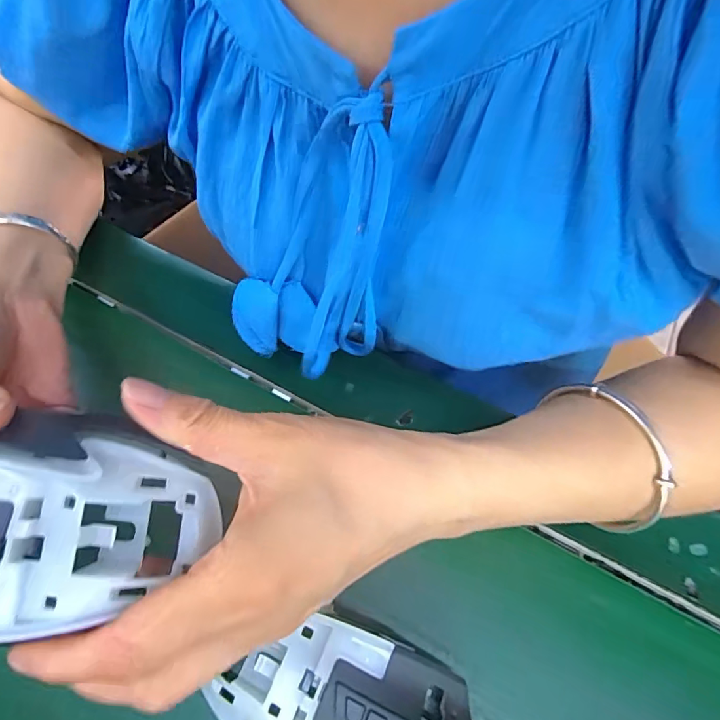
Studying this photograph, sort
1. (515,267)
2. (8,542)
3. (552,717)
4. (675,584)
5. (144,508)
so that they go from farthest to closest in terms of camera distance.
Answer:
(675,584)
(552,717)
(515,267)
(144,508)
(8,542)

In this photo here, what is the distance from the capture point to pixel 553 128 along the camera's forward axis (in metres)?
0.152

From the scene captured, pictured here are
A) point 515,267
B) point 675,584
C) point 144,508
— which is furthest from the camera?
point 675,584

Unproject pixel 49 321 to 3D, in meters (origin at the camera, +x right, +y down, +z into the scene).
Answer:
(-0.151, -0.019, 0.214)

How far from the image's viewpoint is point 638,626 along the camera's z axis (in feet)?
0.766

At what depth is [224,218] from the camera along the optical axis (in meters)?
0.238

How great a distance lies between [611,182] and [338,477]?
12.5 centimetres

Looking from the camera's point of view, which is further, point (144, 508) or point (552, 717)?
point (552, 717)

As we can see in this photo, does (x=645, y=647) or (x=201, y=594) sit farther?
(x=645, y=647)

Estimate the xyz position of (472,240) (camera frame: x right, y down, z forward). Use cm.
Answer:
(4.1, -4.5, 18.4)

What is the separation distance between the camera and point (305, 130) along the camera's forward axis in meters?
0.186

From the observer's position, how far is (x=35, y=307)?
211mm

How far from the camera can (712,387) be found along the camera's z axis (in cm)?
24.6

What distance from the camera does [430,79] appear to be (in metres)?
0.157

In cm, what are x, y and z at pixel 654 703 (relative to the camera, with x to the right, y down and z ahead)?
(12.1, 14.4, 21.8)

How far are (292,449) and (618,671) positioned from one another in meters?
0.181

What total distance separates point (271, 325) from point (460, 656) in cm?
18.1

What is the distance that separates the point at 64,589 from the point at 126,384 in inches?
2.54

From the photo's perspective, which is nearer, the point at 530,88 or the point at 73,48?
the point at 530,88

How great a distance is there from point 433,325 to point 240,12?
0.479 feet

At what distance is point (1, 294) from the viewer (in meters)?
0.200

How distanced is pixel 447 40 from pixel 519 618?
0.236 metres

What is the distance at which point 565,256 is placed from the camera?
0.571ft
